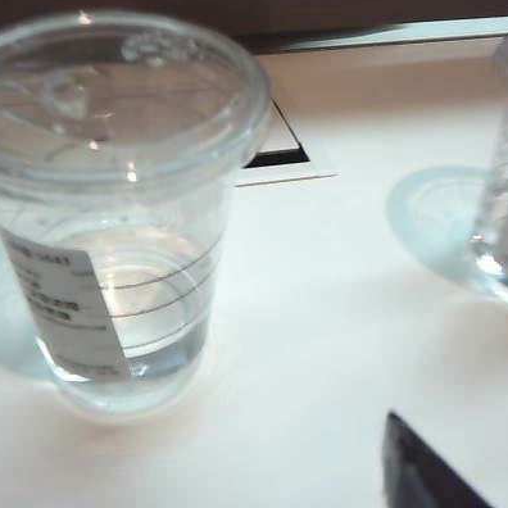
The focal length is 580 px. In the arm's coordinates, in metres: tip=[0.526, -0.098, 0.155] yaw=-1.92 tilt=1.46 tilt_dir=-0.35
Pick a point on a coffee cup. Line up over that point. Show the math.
Coffee cup: pixel (98, 214)
Where the gripper would land: below the picture
Gap right in the picture ≈ -0.020 m
Gap up in the picture ≈ 0.060 m
Picture right, in the arm's axes = (cos(yaw), sin(yaw)) = (cos(-1.92), sin(-1.92)) = (-0.342, -0.940)
Picture up, in the arm's axes = (-sin(yaw), cos(yaw)) = (0.940, -0.342)
Move = gap right × picture right + gap up × picture up = -0.020 × (-0.342, -0.940) + 0.060 × (0.940, -0.342) = (0.063, -0.002) m
New position = tip + move = (0.526, -0.098) + (0.063, -0.002) = (0.589, -0.100) m
Length of the move = √(0.063² + (-0.002)²) = 0.063 m
Lined up before moving (within 0.02 m)? 0.063 ≥ 0.02, so no
